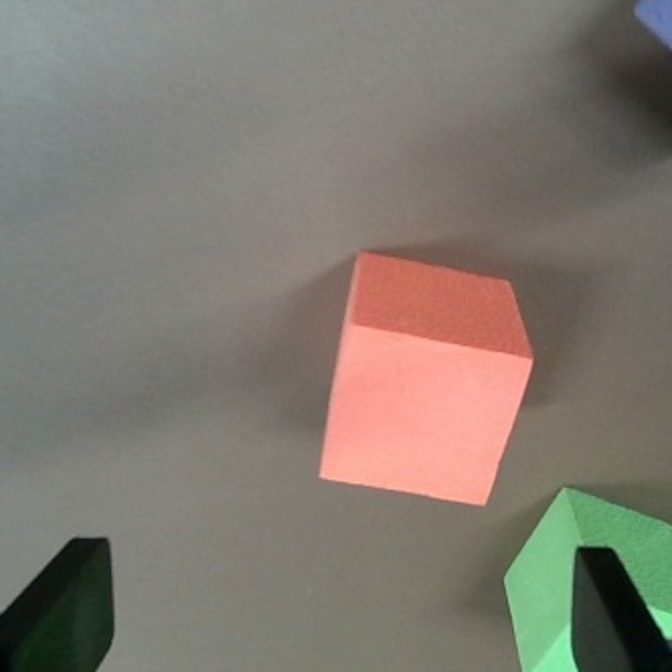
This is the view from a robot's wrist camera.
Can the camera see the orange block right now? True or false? true
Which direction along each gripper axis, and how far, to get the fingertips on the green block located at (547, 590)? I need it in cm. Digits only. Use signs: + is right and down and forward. (+7.4, +7.8, +15.6)
